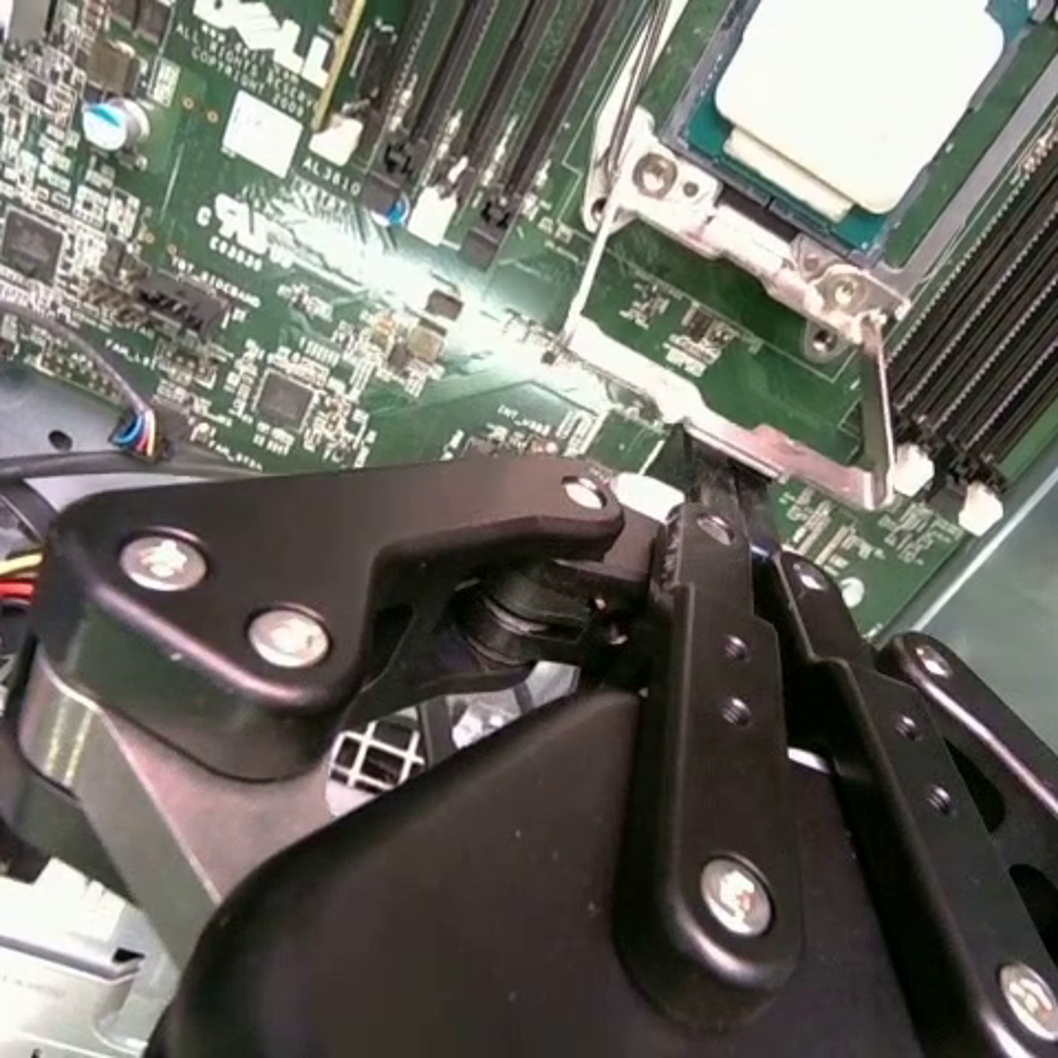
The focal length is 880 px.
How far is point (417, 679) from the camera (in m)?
0.102
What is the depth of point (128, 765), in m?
0.064
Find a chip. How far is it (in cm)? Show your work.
Location: (34, 247)
Opposite edges: (18, 272), (43, 222)
Size in pixels = √((43 − 18)² + (272 − 222)²) = 56 px
True size ≈ 1.2 cm
Distance from the camera = focal length × true size ÷ size in pixels = 880 × 1.2 ÷ 56 = 18.9 cm
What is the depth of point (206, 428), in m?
0.205
